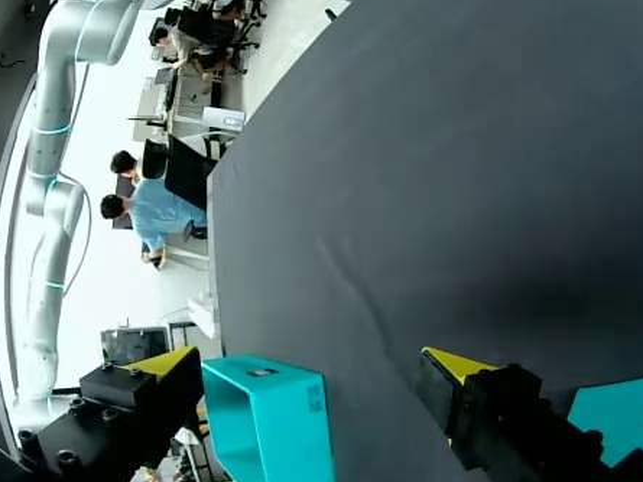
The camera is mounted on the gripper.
Measured from the camera, the closer of pixel 120,246 and pixel 531,279 is pixel 531,279.
From where the picture was taken, pixel 231,387 is about 29.2 inches away.
In the real scene, pixel 192,142 and pixel 531,279 are separated by 98.2 inches, point to point.
The camera depth at pixel 224,390 is 28.7 inches.
Pixel 231,387 and pixel 457,250 sit about 27.5 inches from each other.
